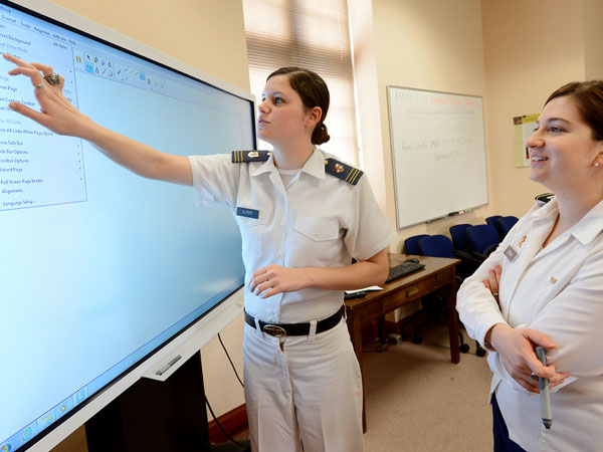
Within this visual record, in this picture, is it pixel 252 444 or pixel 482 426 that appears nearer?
pixel 252 444

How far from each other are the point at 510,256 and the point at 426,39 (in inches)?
135

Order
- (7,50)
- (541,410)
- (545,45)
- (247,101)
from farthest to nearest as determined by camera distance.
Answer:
(545,45) → (247,101) → (541,410) → (7,50)

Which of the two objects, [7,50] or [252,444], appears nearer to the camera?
[7,50]

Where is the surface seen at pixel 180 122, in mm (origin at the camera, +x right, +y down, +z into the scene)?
(-384, -330, 1284)

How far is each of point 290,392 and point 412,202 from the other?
9.27 feet

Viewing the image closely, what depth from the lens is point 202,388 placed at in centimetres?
151

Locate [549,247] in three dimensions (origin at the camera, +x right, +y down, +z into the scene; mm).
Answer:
(660, 58, 1079)

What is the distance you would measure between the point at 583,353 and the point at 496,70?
4741 mm

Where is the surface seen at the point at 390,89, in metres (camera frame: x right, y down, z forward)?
(0.78, -1.19, 3.54)

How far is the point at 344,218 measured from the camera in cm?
126

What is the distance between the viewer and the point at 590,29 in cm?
434

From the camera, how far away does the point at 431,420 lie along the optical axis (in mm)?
2447

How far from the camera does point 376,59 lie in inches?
136

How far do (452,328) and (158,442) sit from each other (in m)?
2.53

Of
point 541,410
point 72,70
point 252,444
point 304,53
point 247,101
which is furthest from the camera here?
point 304,53

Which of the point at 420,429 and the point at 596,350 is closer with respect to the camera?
the point at 596,350

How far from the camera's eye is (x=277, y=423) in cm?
130

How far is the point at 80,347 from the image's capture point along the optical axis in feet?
2.69

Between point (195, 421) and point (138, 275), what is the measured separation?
2.30 ft

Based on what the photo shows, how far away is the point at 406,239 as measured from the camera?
3.73m

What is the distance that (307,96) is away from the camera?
47.3 inches

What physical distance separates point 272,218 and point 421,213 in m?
2.90
